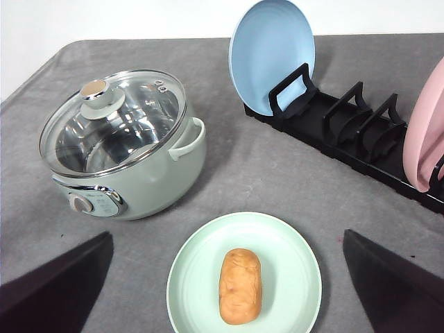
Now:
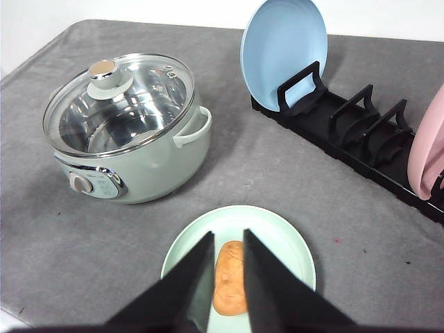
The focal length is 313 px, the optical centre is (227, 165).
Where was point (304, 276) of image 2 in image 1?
[310, 278]
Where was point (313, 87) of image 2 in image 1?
[305, 88]
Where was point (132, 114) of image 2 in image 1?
[127, 130]
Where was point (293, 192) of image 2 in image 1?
[293, 195]
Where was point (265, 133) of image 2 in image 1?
[260, 138]
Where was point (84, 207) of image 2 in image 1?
[87, 226]
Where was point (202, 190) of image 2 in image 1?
[202, 200]
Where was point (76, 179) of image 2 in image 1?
[76, 200]
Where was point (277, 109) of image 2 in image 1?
[270, 114]
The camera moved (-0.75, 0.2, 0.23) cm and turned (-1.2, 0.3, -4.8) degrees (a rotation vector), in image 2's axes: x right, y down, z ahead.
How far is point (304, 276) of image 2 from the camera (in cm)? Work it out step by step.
Match in image 1: (310, 278)
Lens distortion: small
With the camera's turn undone = (310, 278) rotated by (1.2, -0.3, 4.8) degrees = (298, 277)
Shift in x = 298 - 304 = -6 px, too small to triangulate
Depth: about 40.3 cm
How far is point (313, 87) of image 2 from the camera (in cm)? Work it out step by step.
Match in image 1: (305, 88)
Lens distortion: small
With the camera's turn undone = (305, 88) rotated by (1.2, -0.3, 4.8) degrees = (310, 88)
Shift in x = 310 - 313 = -3 px, too small to triangulate
Depth: about 61.2 cm
